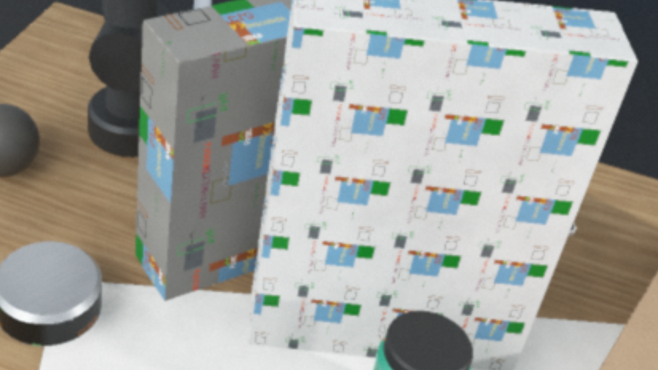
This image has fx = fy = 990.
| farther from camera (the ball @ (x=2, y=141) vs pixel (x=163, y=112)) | The ball @ (x=2, y=141) |
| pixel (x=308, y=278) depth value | 73 centimeters |
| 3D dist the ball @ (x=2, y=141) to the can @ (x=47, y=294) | 17 centimeters |
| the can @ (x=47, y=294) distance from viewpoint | 74 centimeters |
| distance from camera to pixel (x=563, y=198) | 68 centimeters |
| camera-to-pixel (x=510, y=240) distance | 71 centimeters |
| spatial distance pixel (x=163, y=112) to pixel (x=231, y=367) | 21 centimeters |
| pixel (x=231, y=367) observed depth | 76 centimeters |
